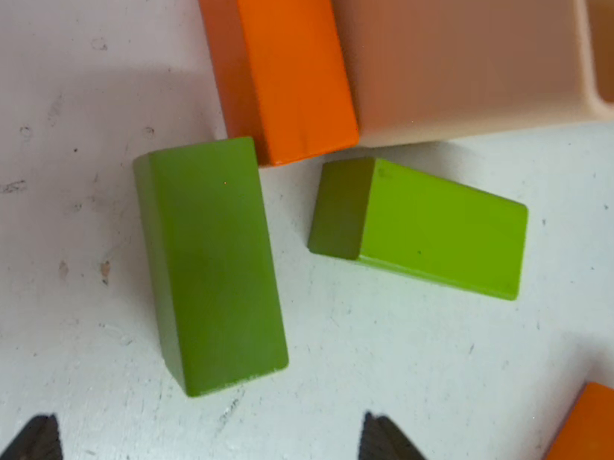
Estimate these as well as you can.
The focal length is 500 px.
Prompt: Please tell me the depth of the point at column 591, row 254 as seen from the camera. Use cm.
Response: 24.2 centimetres

Prompt: Is the point at column 389, row 454 at less than 4 centimetres from the camera?
Response: No

Prompt: Now find how far the point at column 389, row 454 is from the point at column 206, row 389. Use cm.
Response: 5.8 centimetres

Prompt: Find the distance between the point at column 606, row 376 and the camera. Use cm.
Response: 24.8 centimetres

Prompt: Give me the depth of the point at column 82, row 326. Use cm.
Response: 14.2 centimetres

Prompt: Need depth of the point at column 206, row 389 from the camera. Use cm.
Response: 13.2 centimetres

Prompt: how far between the point at column 540, row 16 and the point at column 606, row 376
Use cm.
Response: 19.3 centimetres

